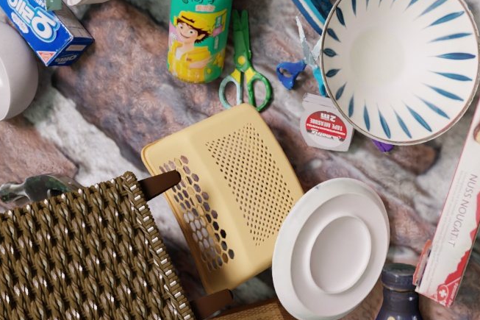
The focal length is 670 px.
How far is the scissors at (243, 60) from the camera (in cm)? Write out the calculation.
Edges: (246, 10), (239, 104)
Real span across the line of sight ~ 11.3 cm
Span in the image = sqrt((246 - 239)**2 + (104 - 10)**2) = 94 px
Depth = focal length * real span / span in the image = 670 * 11.3 / 94 = 80.5 cm
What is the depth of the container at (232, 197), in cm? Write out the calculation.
Edges: (193, 124), (264, 271)
Real span across the line of sight ~ 18.4 cm
Span in the image = sqrt((264 - 193)**2 + (271 - 124)**2) = 163 px
Depth = focal length * real span / span in the image = 670 * 18.4 / 163 = 75.6 cm
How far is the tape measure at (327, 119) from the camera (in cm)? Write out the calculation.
Edges: (327, 97), (327, 150)
Real span across the line of sight ~ 5.9 cm
Span in the image = 150 - 97 = 53 px
Depth = focal length * real span / span in the image = 670 * 5.9 / 53 = 74.6 cm
